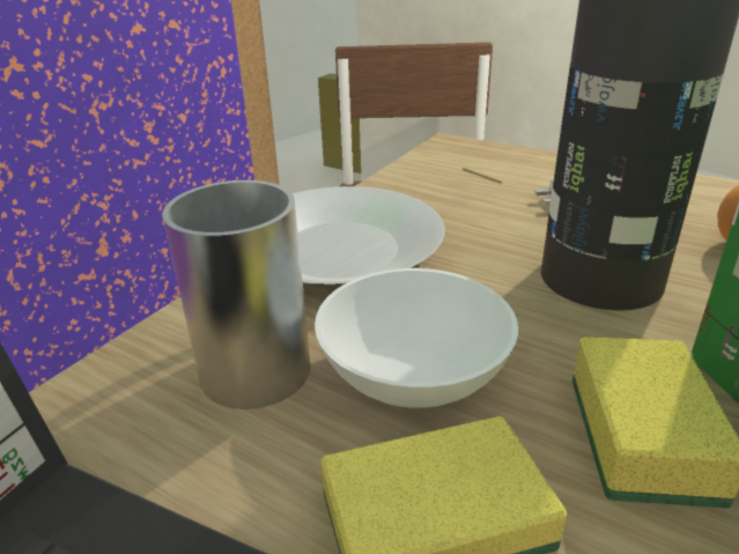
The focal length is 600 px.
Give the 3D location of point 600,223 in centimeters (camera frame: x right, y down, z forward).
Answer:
(15.0, -3.5, 39.6)

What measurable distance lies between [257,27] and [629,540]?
254.4cm

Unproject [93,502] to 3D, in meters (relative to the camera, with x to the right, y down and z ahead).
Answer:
(-0.130, 0.106, 0.280)

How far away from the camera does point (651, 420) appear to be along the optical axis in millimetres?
289

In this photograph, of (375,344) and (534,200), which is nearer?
(375,344)

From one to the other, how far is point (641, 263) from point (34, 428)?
37.0cm

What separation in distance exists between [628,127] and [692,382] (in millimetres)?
150

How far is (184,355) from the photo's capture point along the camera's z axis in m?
0.392

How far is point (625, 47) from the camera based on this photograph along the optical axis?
343mm

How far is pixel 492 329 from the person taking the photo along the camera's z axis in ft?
1.212

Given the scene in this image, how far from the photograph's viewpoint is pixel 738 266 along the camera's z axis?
1.084 ft

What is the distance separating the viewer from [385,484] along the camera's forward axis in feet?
0.886

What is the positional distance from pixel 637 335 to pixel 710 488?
0.134m

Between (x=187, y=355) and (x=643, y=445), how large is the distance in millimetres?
269

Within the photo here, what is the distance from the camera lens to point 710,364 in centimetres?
36.1

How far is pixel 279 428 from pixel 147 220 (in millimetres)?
582

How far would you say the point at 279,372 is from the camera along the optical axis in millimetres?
343

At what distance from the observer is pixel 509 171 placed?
0.647 meters

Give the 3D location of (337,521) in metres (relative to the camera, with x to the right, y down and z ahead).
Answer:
(-0.014, 0.103, 0.256)
